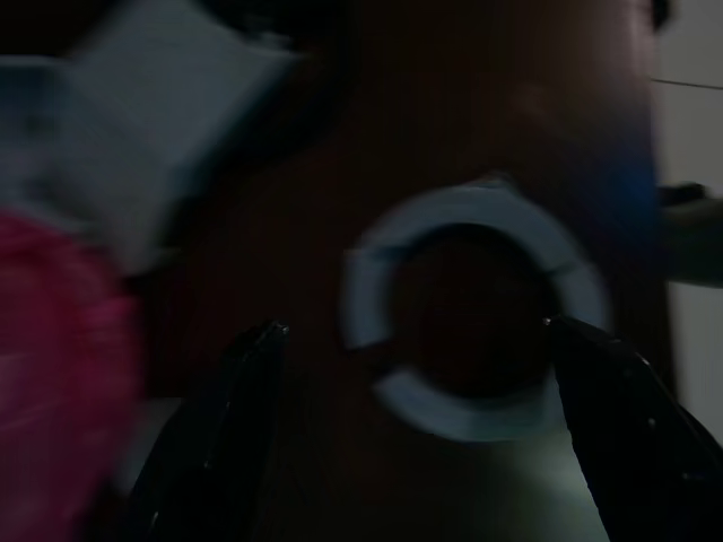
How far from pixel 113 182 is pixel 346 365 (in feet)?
0.272

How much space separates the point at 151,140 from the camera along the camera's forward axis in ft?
0.411

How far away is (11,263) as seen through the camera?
0.116 meters

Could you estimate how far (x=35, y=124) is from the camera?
13.3 centimetres

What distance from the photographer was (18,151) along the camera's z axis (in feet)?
0.439

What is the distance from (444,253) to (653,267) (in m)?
0.056

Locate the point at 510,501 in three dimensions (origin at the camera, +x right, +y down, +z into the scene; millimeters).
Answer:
(40, 64, 127)

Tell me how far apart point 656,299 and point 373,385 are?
8.1cm

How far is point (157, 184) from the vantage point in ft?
0.412

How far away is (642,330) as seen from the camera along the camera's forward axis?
4.83 inches

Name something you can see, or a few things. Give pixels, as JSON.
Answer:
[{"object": "ring", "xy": [473, 207]}]

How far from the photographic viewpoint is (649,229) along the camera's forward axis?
0.125m

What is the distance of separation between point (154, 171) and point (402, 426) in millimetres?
99

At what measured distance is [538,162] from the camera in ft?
0.422

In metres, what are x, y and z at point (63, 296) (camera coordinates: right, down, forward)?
(-0.080, 0.007, 0.121)
